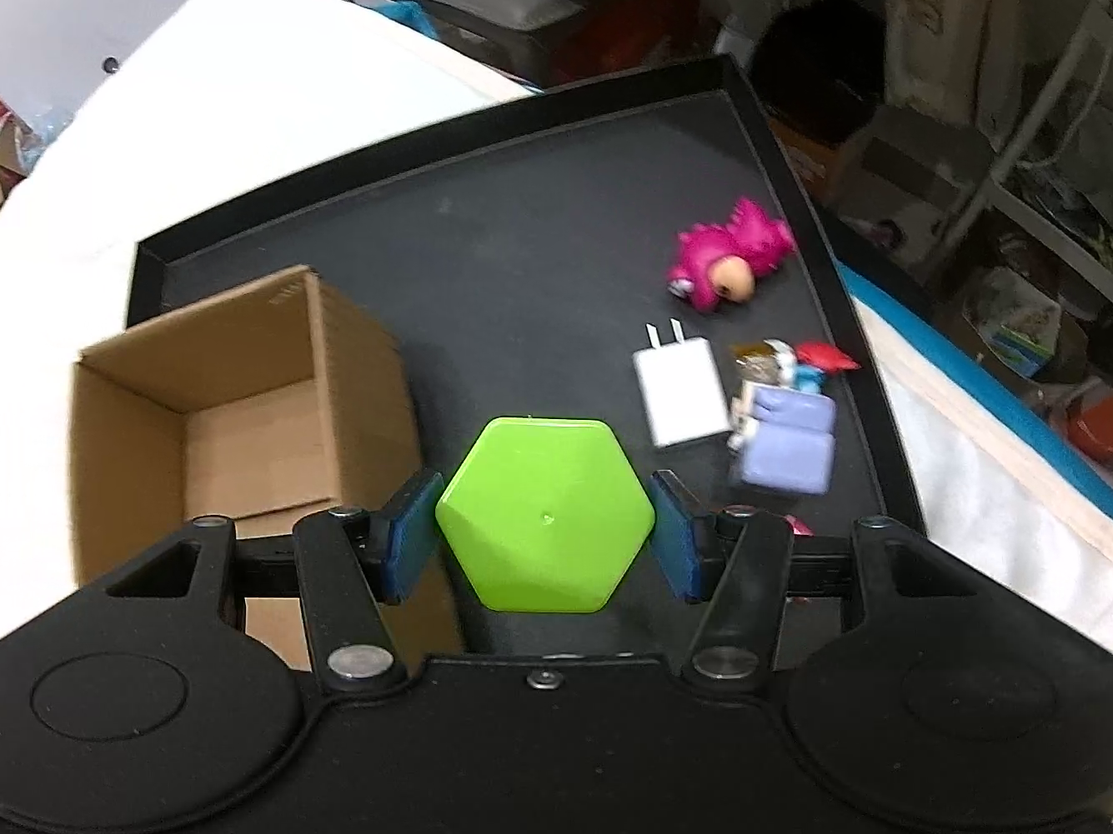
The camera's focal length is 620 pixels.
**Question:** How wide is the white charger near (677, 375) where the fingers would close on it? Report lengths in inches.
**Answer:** 1.4

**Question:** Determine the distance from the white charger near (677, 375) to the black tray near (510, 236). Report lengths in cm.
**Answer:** 11.9

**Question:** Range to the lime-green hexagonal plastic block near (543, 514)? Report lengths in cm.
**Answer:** 11.7

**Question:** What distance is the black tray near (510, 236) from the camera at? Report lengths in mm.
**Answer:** 329

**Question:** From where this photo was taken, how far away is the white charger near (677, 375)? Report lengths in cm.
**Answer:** 27.2

